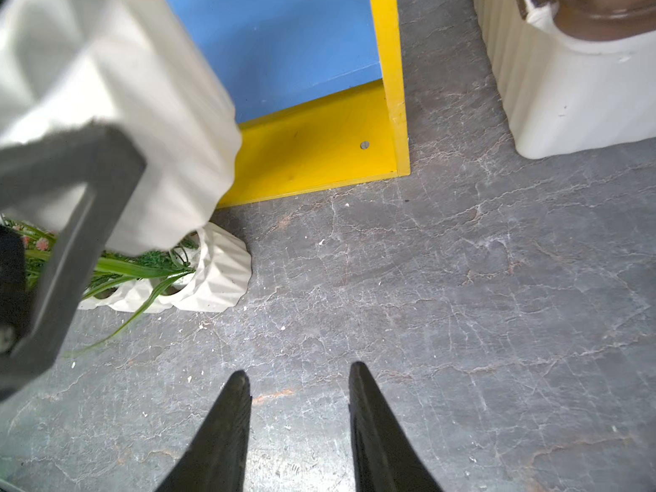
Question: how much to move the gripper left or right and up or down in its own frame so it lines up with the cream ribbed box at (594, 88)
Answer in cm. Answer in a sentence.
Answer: The sideways and vertical offset from the gripper's axis to the cream ribbed box at (594, 88) is 17.5 centimeters right and 8.4 centimeters up.

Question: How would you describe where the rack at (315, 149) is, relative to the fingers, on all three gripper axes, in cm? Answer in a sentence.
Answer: Expressed in the hand's own frame, the displacement to the rack at (315, 149) is 2.4 centimeters right, 2.0 centimeters up and 27.8 centimeters forward.

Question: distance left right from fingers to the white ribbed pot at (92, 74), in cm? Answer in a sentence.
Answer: Taken left-right from the claw, the white ribbed pot at (92, 74) is located 5.5 centimeters left.

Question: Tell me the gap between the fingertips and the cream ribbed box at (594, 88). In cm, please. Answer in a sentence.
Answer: Right now, the cream ribbed box at (594, 88) is 22.9 centimeters from the gripper tips.

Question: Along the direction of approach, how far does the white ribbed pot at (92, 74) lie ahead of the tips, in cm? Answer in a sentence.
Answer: The along-axis distance from the fingertips to the white ribbed pot at (92, 74) works out to 2.2 centimeters.

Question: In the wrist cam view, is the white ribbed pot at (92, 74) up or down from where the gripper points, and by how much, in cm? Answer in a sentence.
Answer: In the eye-in-hand camera, the up/down gap between the gripper's aim and the white ribbed pot at (92, 74) is 8.9 centimeters up.

